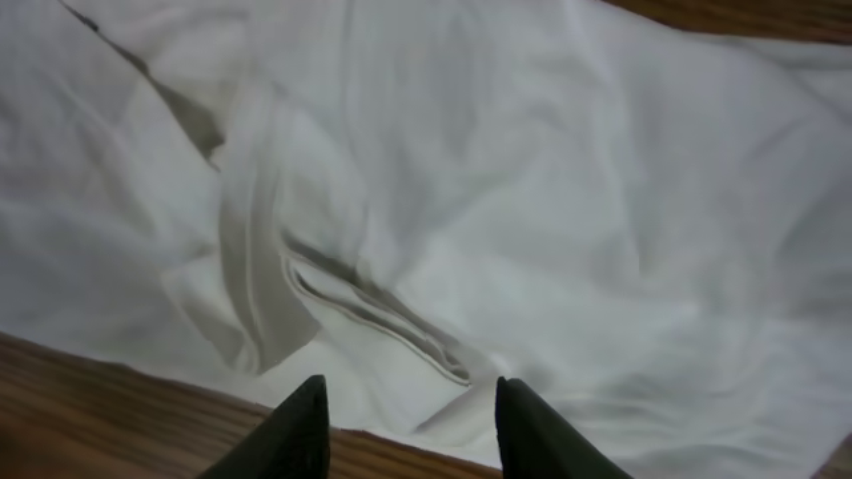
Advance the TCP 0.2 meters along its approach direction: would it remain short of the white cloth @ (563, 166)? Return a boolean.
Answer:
false
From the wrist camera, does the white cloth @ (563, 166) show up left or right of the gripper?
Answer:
right
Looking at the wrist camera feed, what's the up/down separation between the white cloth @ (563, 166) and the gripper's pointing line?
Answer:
0.03 meters up
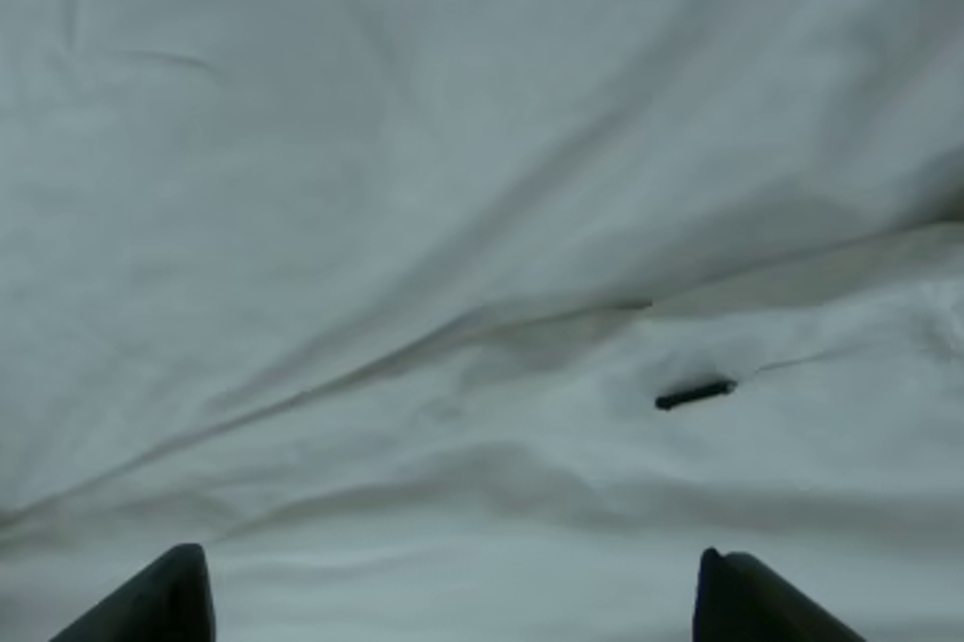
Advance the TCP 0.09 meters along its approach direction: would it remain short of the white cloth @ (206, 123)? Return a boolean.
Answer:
true
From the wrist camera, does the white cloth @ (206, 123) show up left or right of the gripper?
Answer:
left
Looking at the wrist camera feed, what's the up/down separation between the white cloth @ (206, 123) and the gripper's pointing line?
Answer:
0.01 meters up
